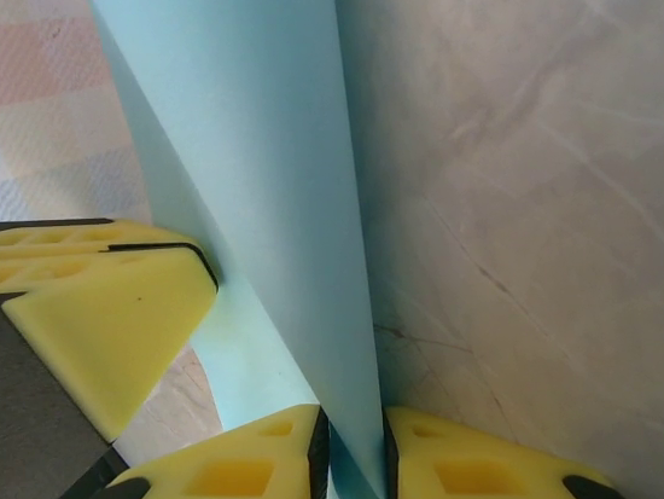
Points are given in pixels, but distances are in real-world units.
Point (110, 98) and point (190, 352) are 85 mm apart.
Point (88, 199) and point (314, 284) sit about 121 mm from each other.
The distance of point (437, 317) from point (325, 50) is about 42 mm.
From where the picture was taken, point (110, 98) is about 126 mm away.
